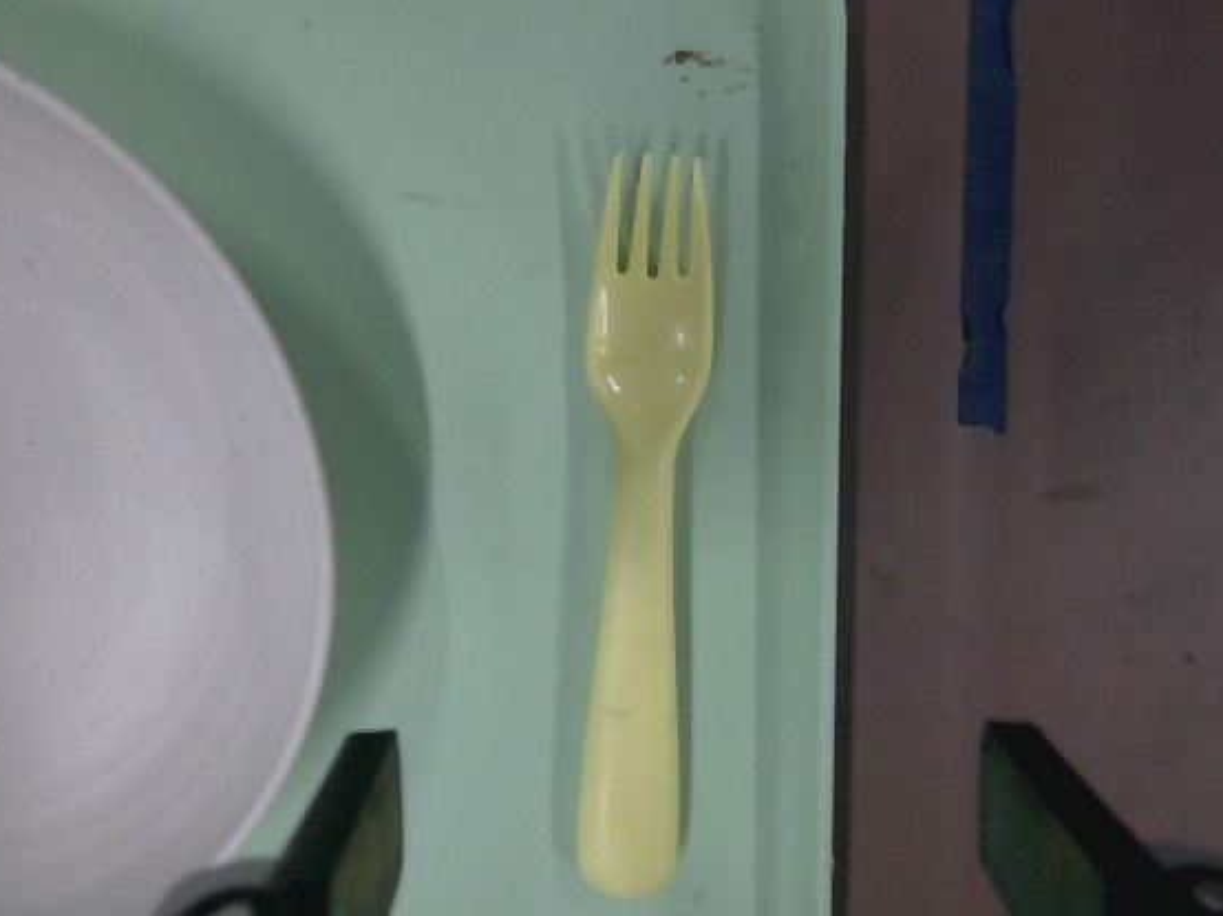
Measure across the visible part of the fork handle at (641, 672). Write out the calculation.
Physical size ≈ 1.7 cm
Edges: (594, 672), (674, 672)
Size in the image = 674 - 594 = 80 px
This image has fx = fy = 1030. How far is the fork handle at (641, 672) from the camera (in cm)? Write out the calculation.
Depth = focal length · physical size / size in the image = 1030 · 1.7 / 80 = 21.9 cm
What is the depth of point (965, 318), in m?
0.211
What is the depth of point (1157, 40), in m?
0.203
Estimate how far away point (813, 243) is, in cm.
20.2
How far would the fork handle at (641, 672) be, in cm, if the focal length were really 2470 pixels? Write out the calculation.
Depth = focal length · physical size / size in the image = 2470 · 1.7 / 80 = 52.5 cm
